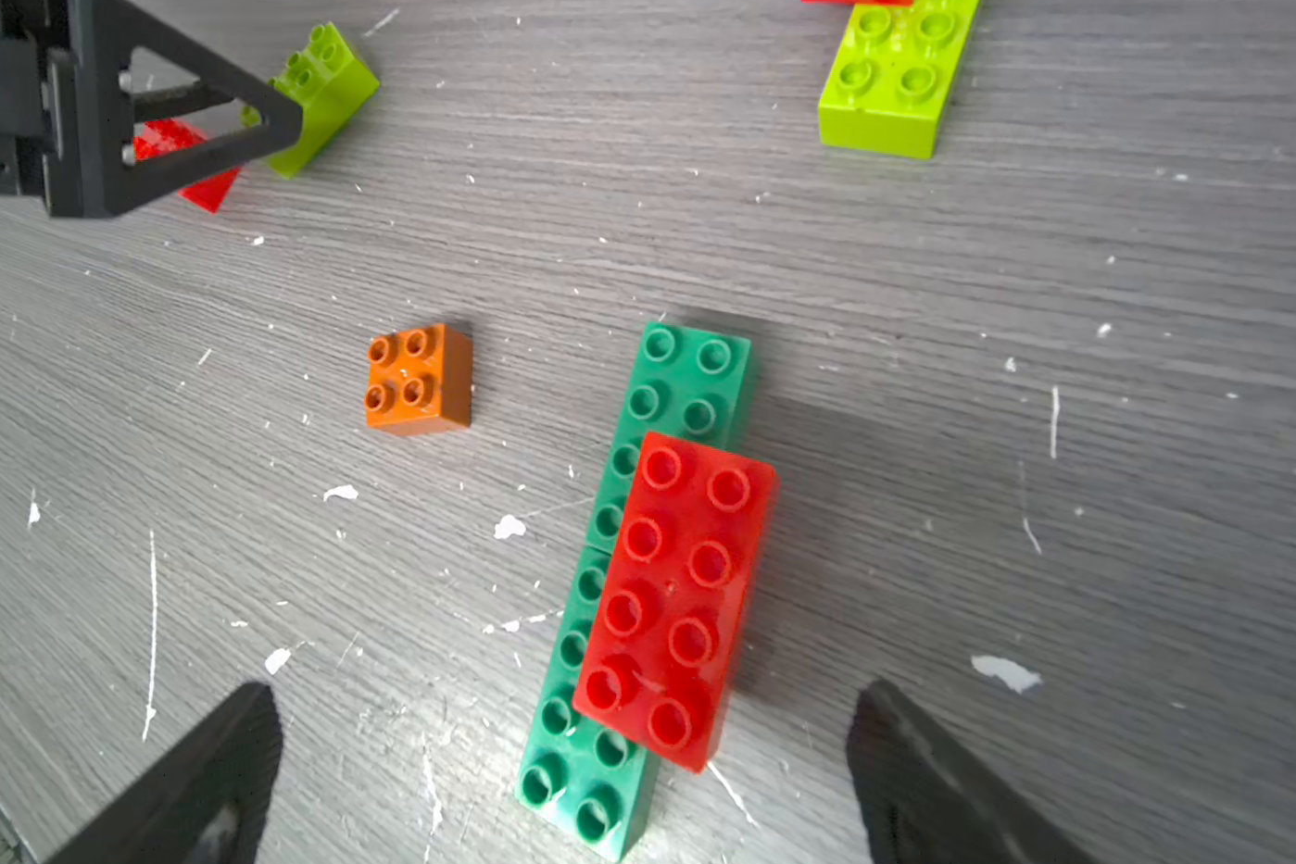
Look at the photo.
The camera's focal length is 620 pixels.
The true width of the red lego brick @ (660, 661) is 3.2 cm.
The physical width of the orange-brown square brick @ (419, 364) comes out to 3.7 cm.
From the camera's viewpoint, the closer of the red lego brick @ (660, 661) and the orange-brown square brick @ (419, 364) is the red lego brick.
